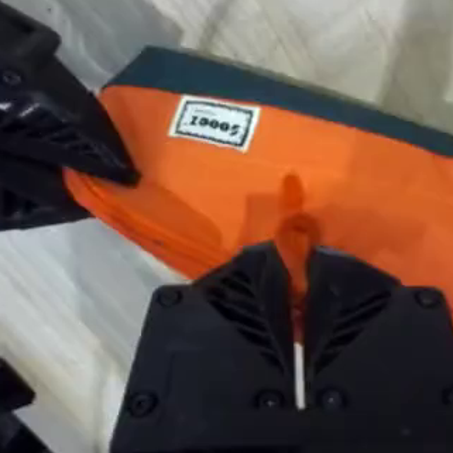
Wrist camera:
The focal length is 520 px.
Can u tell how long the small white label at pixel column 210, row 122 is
36mm
